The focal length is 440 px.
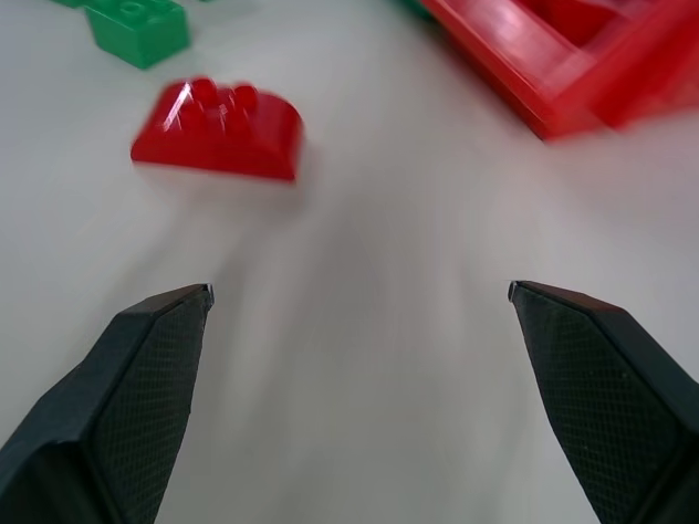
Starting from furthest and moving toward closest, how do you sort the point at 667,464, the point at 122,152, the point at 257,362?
the point at 122,152, the point at 257,362, the point at 667,464

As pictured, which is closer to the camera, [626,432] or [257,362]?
[626,432]

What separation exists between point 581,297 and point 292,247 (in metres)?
0.09

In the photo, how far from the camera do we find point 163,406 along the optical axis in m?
0.07

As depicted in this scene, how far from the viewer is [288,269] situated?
0.478 feet

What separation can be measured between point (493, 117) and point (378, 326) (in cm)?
13.6

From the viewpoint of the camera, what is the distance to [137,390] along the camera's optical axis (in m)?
0.07

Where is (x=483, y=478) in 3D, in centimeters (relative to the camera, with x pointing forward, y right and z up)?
(10.5, 3.2, -5.2)

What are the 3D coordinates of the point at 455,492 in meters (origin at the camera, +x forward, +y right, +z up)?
(0.104, 0.025, -0.055)

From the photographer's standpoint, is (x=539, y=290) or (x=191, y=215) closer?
(x=539, y=290)

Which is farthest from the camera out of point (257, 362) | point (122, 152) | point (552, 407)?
point (122, 152)

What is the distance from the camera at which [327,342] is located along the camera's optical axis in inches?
5.20

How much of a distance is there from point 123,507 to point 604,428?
0.07 meters

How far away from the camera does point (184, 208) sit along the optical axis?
0.15 m

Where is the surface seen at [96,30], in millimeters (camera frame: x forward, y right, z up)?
(190, -112, 103)

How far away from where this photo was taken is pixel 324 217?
16.1cm

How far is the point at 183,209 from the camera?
0.505 ft

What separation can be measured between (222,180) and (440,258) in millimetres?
86

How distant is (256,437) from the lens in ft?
0.36

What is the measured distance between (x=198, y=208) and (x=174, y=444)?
9.7cm

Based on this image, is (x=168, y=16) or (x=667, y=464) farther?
(x=168, y=16)

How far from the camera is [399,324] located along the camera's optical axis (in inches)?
5.41
